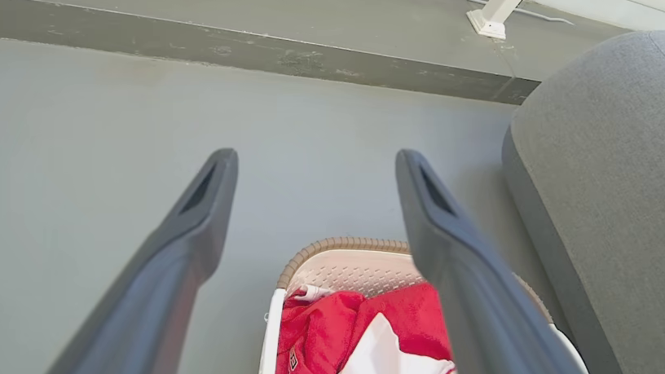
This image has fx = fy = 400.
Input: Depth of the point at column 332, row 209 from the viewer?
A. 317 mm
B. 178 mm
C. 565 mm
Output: C.
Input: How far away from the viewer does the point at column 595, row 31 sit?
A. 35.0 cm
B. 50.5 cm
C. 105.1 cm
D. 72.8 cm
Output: C.
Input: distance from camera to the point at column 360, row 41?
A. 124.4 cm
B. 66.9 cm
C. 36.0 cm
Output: B.
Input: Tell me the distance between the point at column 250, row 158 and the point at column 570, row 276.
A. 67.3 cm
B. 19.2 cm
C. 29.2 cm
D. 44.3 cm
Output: D.
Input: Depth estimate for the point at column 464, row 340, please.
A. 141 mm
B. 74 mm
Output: B.
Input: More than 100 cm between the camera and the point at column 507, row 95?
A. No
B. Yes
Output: A.
